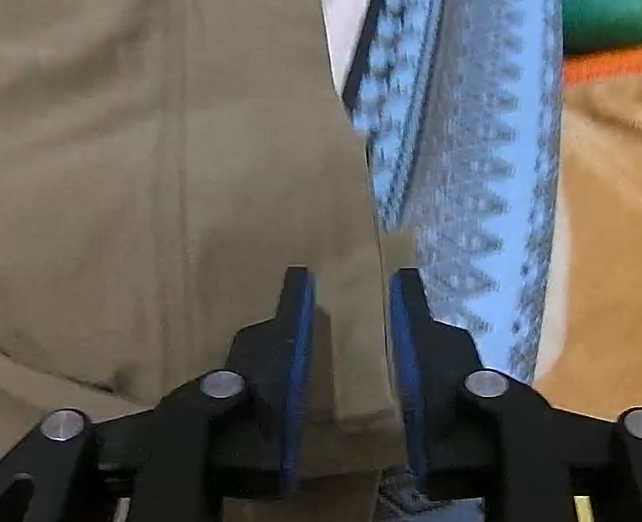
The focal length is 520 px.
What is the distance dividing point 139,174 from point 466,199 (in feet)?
0.354

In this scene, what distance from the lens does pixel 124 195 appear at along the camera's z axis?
5.76 inches

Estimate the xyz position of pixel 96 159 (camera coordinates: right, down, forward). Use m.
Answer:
(-0.070, -0.029, 0.149)

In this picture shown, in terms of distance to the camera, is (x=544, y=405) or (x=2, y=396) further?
(x=2, y=396)

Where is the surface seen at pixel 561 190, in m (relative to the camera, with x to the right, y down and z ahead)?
(0.086, -0.023, 0.171)

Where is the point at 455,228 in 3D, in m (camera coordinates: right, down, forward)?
(0.045, -0.010, 0.170)

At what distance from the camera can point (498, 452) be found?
0.233 feet

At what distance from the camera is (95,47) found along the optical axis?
0.164 m

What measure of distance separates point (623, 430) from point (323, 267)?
9.9cm

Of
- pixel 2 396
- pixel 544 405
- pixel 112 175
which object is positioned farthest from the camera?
pixel 112 175

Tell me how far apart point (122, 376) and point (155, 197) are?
5.3 cm

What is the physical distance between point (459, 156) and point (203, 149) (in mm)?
89

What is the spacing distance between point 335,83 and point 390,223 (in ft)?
0.184

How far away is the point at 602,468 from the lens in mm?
69

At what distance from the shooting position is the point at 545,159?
0.173 m

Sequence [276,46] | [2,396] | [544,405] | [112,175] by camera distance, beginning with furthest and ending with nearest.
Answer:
1. [276,46]
2. [112,175]
3. [2,396]
4. [544,405]

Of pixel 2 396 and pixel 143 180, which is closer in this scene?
pixel 2 396

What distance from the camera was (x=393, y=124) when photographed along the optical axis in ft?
0.620

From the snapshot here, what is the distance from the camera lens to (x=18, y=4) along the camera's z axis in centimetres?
16.4

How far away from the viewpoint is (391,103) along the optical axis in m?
0.192

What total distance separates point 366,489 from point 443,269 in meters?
0.074

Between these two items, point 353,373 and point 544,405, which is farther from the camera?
point 353,373

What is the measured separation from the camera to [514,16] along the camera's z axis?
19.2 cm
